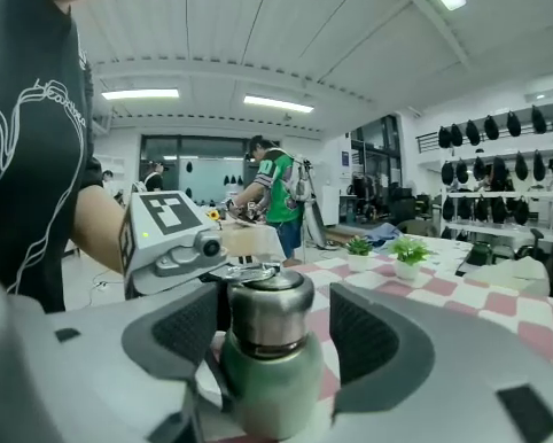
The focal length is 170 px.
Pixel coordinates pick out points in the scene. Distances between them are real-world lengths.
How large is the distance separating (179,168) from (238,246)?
11.404 feet

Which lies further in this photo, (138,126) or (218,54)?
(138,126)

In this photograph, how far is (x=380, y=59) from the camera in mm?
1521

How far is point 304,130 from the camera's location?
4.238m

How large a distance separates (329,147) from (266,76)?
3154 mm

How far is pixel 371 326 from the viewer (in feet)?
0.234

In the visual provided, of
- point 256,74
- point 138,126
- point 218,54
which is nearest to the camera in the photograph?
point 218,54

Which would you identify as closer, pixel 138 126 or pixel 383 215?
pixel 138 126

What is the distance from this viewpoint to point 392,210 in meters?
2.386

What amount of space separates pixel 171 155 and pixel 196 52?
8.703 feet

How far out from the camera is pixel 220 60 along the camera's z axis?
164.7cm

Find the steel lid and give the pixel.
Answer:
(270, 312)

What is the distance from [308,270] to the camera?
1.446 ft

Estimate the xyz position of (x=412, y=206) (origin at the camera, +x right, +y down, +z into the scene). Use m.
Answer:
(2.078, -0.189, 2.250)

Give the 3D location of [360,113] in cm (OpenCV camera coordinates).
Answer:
(181.5, -225.3, 302.3)

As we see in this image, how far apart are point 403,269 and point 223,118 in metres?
4.263

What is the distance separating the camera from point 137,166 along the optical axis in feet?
10.140

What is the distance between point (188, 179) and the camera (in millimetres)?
3760
